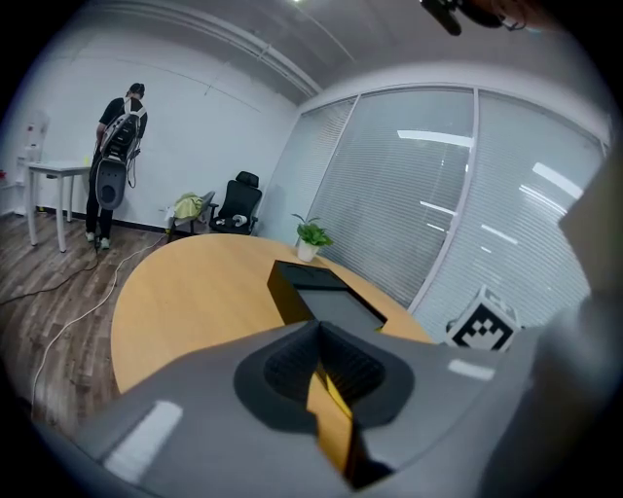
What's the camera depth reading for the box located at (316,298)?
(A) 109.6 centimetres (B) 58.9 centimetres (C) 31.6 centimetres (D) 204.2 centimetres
(C)
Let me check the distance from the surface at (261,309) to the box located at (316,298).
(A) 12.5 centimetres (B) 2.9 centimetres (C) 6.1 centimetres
(A)
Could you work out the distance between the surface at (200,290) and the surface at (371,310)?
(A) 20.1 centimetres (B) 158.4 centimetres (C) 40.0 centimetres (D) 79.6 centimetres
(C)
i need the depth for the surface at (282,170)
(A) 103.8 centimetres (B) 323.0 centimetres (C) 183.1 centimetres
(C)
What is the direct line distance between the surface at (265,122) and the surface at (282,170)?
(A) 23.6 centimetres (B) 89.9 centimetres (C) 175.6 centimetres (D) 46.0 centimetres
(B)
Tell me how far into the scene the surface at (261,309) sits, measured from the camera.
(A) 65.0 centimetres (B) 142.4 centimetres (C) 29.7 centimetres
(C)
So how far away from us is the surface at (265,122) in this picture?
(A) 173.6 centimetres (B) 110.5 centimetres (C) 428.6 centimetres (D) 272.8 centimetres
(A)
